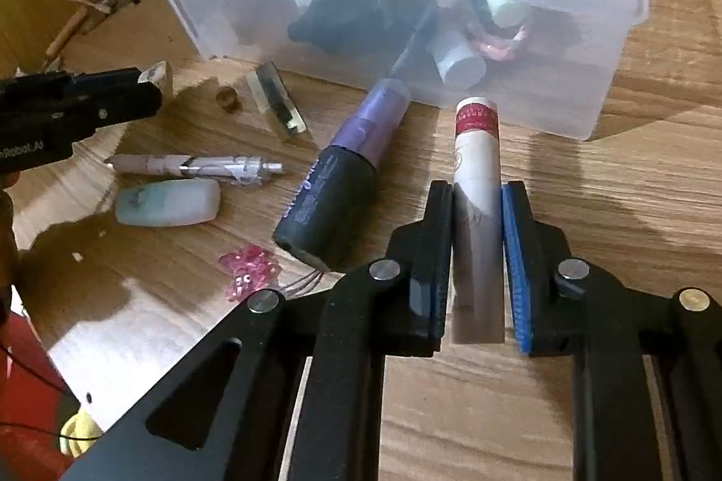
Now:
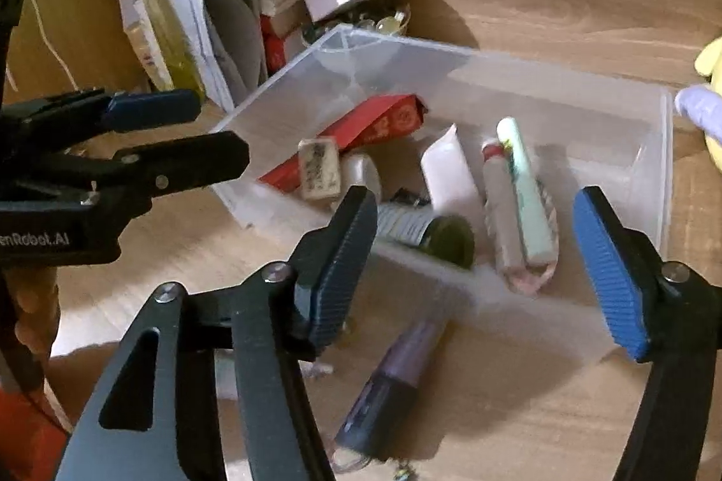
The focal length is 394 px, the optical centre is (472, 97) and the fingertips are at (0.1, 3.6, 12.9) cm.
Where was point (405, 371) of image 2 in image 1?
[356, 142]
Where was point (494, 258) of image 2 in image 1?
[461, 27]
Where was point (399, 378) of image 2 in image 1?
[348, 149]
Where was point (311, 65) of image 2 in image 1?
out of view
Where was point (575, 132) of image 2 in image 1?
out of view
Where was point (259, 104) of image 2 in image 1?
out of view
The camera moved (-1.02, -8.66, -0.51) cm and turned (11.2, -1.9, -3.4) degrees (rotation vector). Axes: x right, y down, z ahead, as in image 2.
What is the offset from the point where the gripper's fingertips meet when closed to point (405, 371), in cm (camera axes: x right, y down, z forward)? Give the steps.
Same point in image 1: (356, 142)
Lens distortion: too large to triangulate
Depth ≈ 15.2 cm
Right of the camera ≈ -3.2 cm
Down from the camera ≈ 13.0 cm
Offset = (right, down, depth) - fingertips = (-3.2, 13.0, 15.2) - (0.1, 3.6, 12.9) = (-3.3, 9.4, 2.3) cm
Would the fingertips close on that exact spot? no
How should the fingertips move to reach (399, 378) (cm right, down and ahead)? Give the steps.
Same point in image 1: (348, 149)
Lens distortion: too large to triangulate
Depth ≈ 14.8 cm
Right of the camera ≈ -3.4 cm
Down from the camera ≈ 13.2 cm
Offset = (right, down, depth) - fingertips = (-3.4, 13.2, 14.8) - (0.1, 3.6, 12.9) = (-3.5, 9.6, 1.9) cm
Would the fingertips close on that exact spot? no
